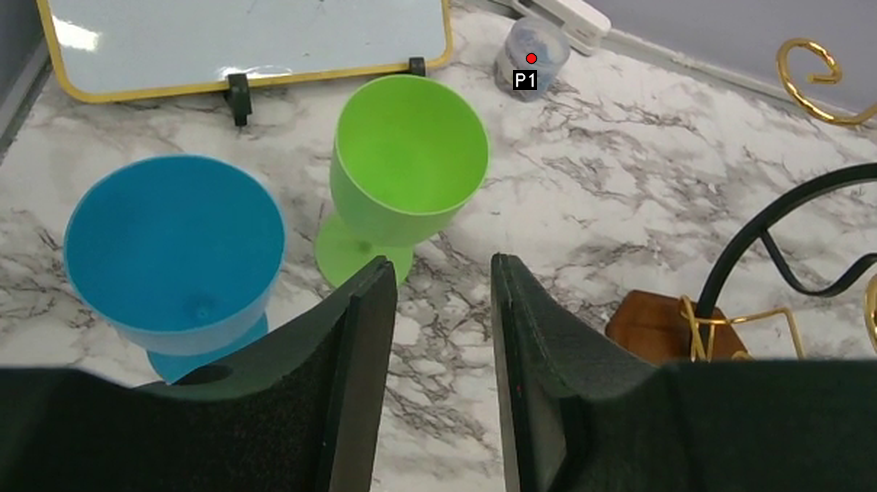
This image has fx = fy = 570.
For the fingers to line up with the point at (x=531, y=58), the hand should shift 6.4 centimetres to the right.
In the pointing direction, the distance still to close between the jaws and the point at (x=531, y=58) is 33.6 centimetres.
